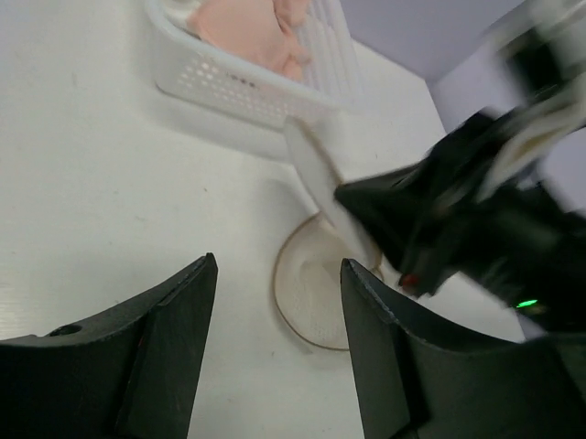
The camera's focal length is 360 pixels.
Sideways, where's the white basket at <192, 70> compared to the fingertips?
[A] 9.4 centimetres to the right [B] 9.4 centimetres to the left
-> B
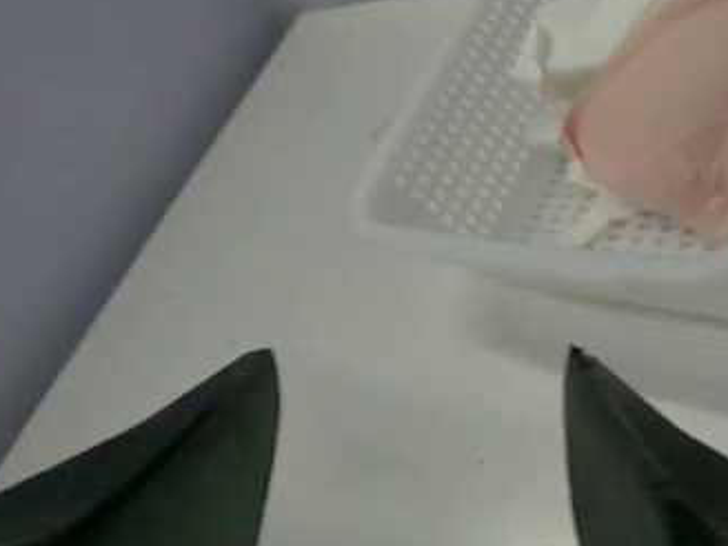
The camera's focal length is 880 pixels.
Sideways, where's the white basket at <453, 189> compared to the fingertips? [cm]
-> 0.6 centimetres to the right.
